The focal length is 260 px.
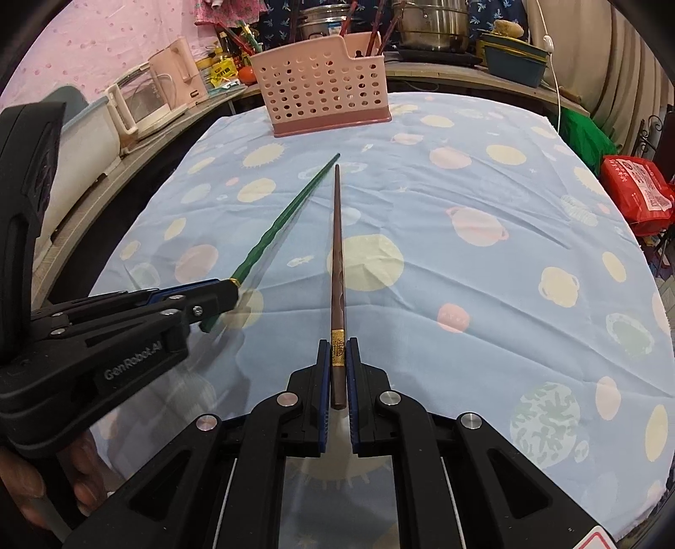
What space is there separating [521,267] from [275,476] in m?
0.189

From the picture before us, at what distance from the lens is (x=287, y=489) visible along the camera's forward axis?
0.103m

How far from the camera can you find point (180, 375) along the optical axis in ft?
0.496

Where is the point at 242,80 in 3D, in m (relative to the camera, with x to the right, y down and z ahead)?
(-0.333, -0.699, 0.651)

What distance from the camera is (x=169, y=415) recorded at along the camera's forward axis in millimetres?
134

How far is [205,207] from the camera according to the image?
271mm

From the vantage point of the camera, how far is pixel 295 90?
296 millimetres

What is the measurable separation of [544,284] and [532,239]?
4.4cm

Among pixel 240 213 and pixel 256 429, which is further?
pixel 240 213

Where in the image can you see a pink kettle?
[179, 68]

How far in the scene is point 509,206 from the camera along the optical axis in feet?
0.618

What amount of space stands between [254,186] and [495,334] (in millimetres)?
274

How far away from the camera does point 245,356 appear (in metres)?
0.154

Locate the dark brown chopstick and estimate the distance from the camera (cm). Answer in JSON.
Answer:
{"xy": [337, 270], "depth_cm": 16.1}

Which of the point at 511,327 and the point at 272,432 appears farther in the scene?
the point at 511,327

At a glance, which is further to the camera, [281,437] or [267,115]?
[267,115]

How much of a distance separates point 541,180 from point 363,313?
24.9 centimetres

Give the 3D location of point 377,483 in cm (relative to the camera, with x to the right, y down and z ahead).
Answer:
(1.9, 9.8, 10.0)

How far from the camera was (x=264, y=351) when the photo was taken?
153mm
